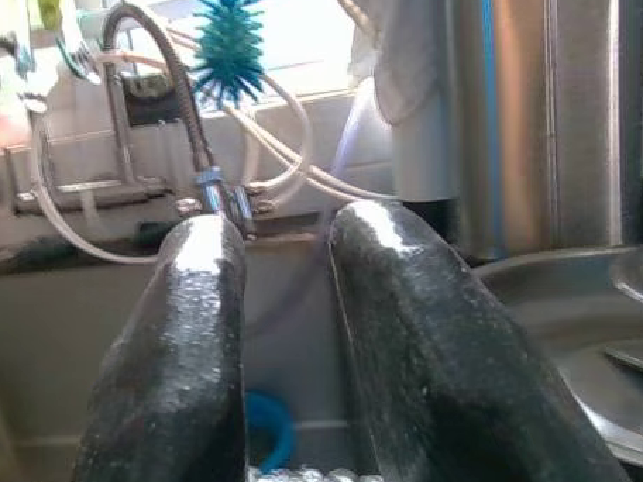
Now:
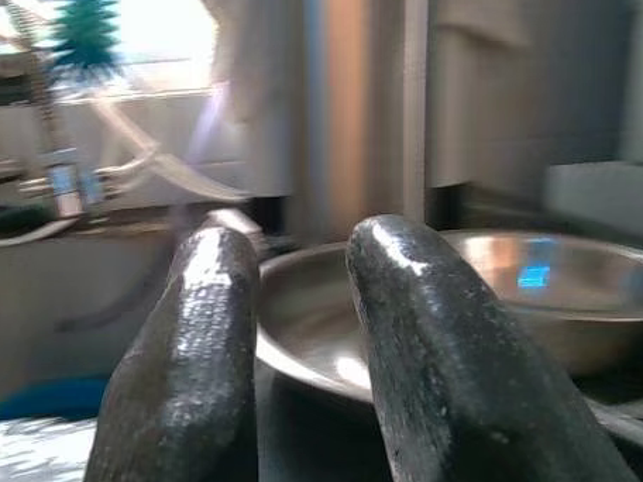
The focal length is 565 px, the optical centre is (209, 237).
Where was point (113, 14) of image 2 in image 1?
[257, 25]
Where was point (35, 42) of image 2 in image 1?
[181, 61]
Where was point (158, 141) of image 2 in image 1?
[305, 151]
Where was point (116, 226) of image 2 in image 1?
[260, 238]
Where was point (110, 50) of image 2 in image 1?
[252, 63]
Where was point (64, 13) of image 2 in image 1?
[205, 30]
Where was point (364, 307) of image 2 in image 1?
on the gripper
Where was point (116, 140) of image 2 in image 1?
[260, 152]
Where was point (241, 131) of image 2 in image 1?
[391, 134]
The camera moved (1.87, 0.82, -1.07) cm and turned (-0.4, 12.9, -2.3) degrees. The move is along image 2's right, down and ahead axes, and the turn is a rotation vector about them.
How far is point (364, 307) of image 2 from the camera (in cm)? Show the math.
Match in image 1: it moves with the camera, so can't triangulate
Estimated depth ≈ 8.8 cm
